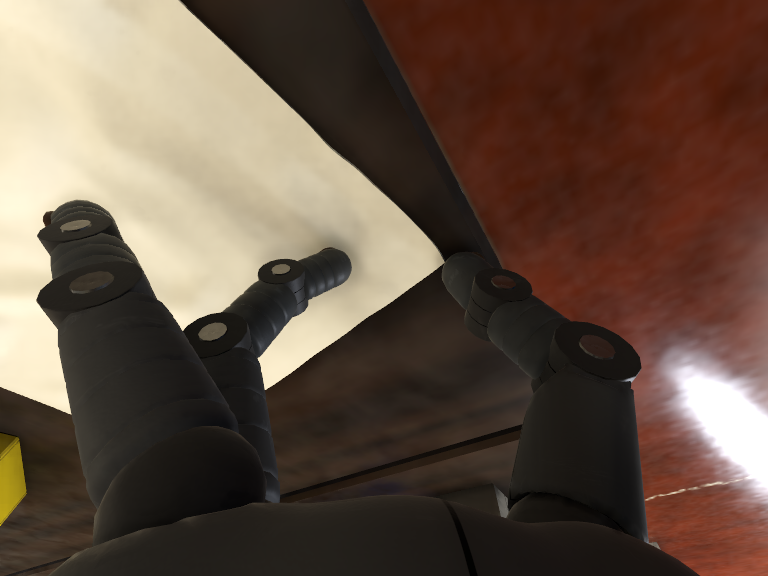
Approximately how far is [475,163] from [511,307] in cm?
91.6

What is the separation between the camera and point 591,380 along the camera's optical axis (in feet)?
0.251

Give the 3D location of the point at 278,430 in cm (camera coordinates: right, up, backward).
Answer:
(-7.4, -10.0, -22.7)

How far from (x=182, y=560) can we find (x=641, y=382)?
1928mm

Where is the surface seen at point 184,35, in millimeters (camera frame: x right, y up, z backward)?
(-58, 74, -94)

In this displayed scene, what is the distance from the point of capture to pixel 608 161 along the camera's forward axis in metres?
0.905

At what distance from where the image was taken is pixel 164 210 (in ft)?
0.421

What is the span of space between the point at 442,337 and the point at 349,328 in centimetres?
4.9

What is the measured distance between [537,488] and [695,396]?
2.126m

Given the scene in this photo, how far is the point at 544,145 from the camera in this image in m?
0.884

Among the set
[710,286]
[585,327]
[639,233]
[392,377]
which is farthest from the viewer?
[710,286]

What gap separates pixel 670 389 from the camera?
1.507 m

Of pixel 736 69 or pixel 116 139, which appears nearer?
pixel 116 139

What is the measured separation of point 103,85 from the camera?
0.336ft

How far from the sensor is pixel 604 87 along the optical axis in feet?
2.627

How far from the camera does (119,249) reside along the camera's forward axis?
82 millimetres

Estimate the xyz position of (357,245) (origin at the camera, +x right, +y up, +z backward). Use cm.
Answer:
(-1.1, 1.8, -13.6)

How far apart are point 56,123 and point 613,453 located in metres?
0.184

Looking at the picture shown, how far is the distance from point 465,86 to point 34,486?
1.001m

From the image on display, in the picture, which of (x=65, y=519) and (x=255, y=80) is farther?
(x=65, y=519)

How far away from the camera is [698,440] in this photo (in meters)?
1.767

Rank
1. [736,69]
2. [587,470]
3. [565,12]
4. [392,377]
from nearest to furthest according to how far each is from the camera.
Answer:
[587,470]
[392,377]
[565,12]
[736,69]

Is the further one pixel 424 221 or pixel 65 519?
pixel 65 519
